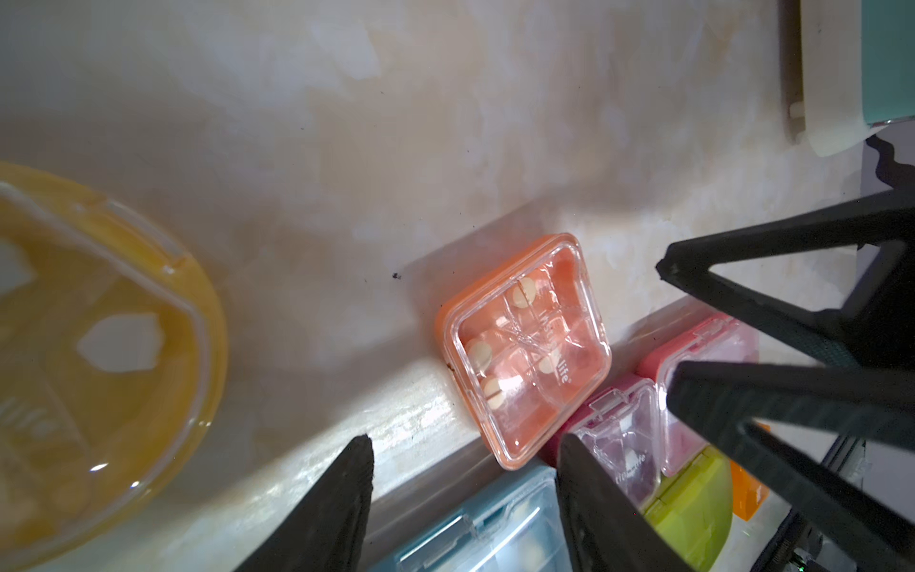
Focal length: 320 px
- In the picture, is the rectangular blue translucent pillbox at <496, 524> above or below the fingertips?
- below
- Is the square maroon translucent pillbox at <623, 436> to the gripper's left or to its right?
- right
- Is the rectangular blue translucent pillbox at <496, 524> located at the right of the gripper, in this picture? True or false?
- true
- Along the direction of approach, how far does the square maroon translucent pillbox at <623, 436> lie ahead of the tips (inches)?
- about 2 in
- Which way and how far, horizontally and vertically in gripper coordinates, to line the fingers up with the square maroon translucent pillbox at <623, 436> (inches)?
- right 3 in and down 2 in
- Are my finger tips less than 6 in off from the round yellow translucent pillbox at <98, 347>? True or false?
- true
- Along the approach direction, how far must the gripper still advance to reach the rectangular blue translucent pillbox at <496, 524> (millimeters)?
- about 6 mm
